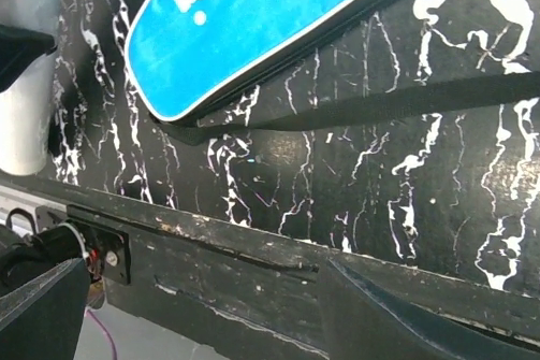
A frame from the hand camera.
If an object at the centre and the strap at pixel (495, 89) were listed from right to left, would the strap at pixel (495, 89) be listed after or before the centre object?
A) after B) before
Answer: B)
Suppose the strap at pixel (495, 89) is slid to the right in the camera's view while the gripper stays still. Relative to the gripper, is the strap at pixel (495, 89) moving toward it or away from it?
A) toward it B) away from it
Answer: B)
